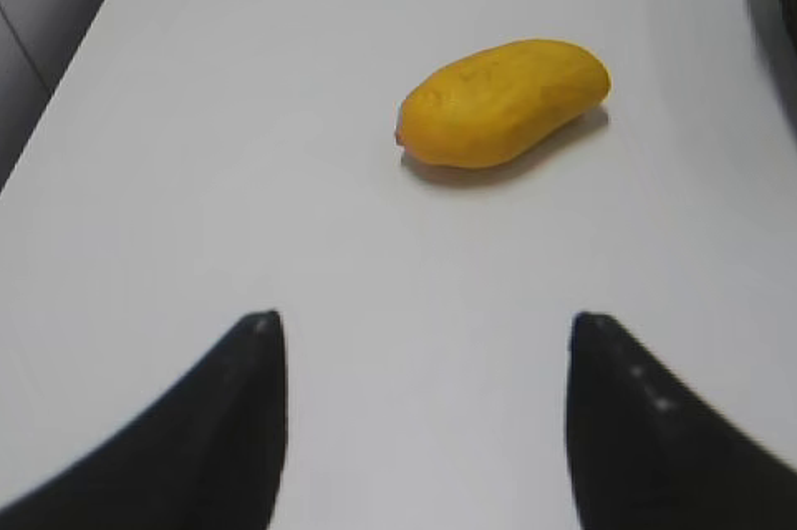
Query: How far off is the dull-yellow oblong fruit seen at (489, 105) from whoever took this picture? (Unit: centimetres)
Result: Approx. 38.9 cm.
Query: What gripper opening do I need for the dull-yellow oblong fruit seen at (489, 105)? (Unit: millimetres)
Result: Approx. 55 mm.
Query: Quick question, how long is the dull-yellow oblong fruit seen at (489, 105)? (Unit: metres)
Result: Approx. 0.103 m.
